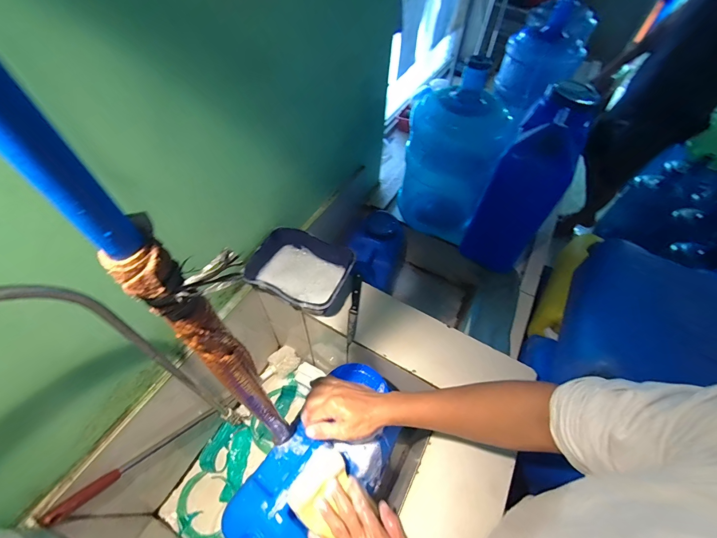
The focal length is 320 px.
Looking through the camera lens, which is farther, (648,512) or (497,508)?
(497,508)

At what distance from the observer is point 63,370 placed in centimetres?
55.7

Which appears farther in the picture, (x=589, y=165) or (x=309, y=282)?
(x=589, y=165)

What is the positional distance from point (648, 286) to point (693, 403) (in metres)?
0.576

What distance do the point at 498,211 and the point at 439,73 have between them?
119.9 cm

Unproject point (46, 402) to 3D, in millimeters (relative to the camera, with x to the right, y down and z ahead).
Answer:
(-513, 219, 530)

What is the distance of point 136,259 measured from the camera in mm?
173

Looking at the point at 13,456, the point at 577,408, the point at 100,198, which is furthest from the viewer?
the point at 13,456

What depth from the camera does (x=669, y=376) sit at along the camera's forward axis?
2.002 ft

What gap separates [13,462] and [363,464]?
0.523 meters

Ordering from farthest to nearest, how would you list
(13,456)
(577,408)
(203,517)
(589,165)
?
(589,165), (203,517), (13,456), (577,408)

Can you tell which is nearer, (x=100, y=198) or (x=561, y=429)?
(x=100, y=198)

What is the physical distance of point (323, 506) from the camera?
46.5cm

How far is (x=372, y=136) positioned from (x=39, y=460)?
1.047 metres

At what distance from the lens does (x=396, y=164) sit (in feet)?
4.252

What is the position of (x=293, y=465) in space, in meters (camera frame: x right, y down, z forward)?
(-0.110, 0.333, 0.548)

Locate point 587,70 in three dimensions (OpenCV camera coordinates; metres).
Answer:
(1.448, -1.254, 2.038)

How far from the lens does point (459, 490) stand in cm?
53.1

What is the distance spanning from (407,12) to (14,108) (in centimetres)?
139.0

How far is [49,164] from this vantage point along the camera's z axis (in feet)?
0.409

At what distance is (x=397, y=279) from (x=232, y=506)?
2.799 ft

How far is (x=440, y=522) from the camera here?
506 mm

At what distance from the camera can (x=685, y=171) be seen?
1966 mm
